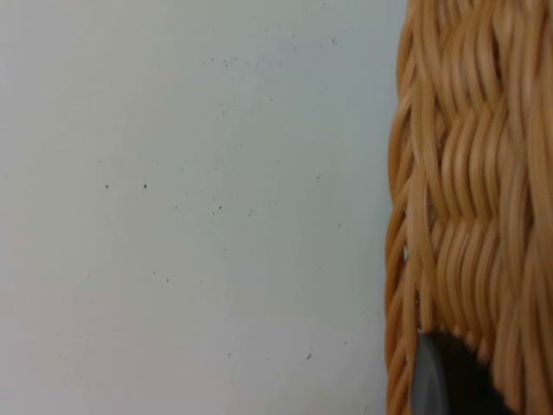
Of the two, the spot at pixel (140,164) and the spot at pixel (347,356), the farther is the spot at pixel (347,356).
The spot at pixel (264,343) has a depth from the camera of 24 cm.
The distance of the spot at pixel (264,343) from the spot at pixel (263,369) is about 1 cm.
